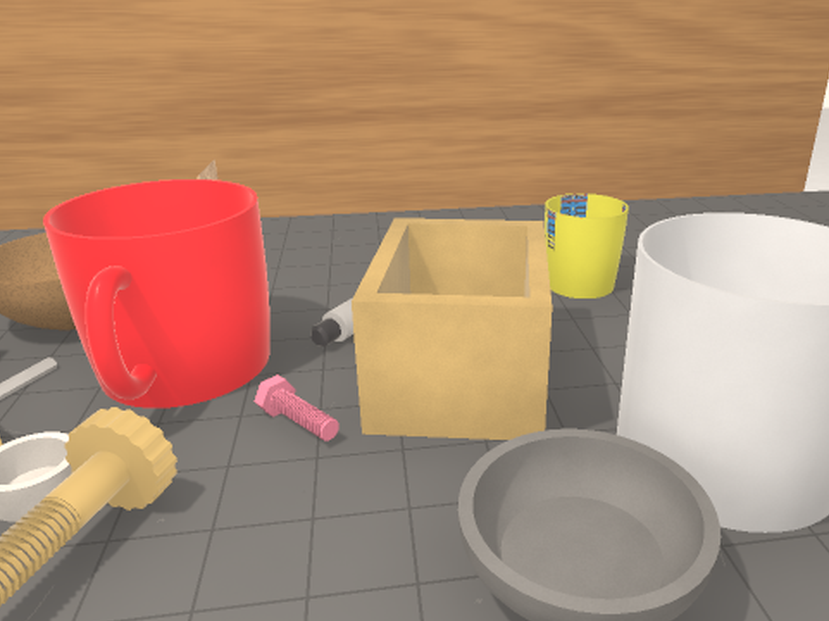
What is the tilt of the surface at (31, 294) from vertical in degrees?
4
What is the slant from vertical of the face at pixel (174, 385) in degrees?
7
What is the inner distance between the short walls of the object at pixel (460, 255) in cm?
9
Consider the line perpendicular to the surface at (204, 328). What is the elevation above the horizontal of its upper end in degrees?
3
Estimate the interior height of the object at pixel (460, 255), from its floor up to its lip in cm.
6
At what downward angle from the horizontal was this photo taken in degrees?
26
